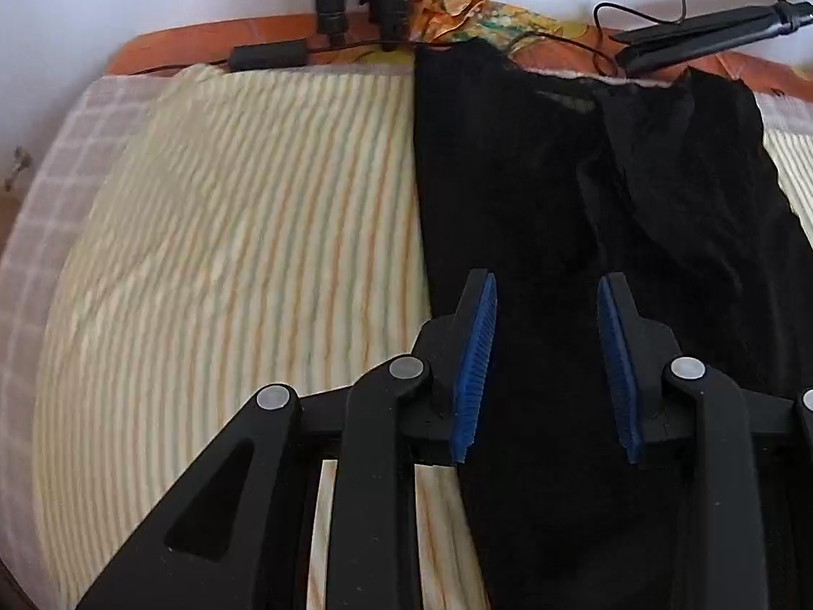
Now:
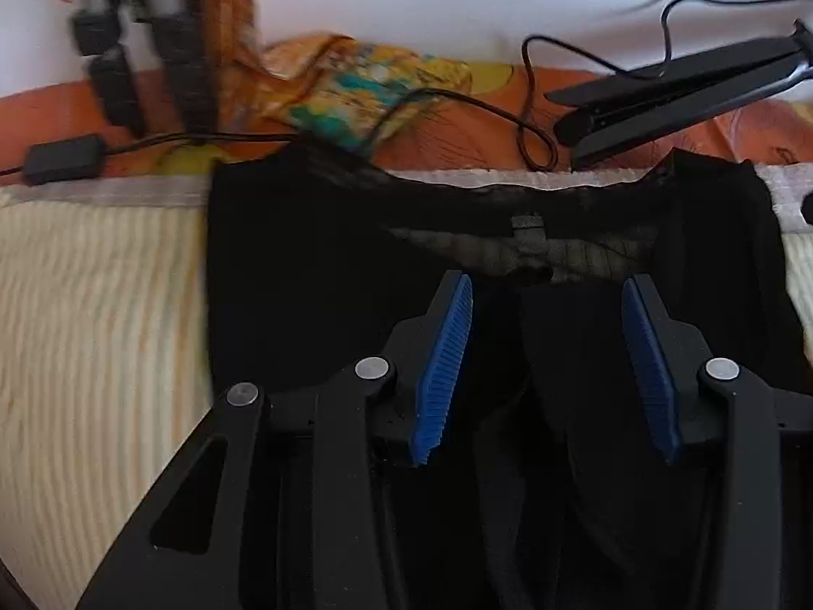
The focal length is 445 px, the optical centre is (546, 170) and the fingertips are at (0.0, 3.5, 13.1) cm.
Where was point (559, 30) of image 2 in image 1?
[619, 0]
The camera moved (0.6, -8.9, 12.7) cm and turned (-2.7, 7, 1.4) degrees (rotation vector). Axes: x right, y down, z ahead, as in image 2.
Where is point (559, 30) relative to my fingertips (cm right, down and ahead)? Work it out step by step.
Same point in image 1: (619, 0)
Lens distortion: too large to triangulate
Depth ≈ 23.4 cm
Right of the camera ≈ 0.7 cm
Down from the camera ≈ -7.6 cm
From the fingertips = (right, down, depth) - fingertips = (0.7, -7.6, 23.4) - (0.0, 3.5, 13.1) = (0.7, -11.1, 10.3) cm
Is that point where the fingertips would close? no
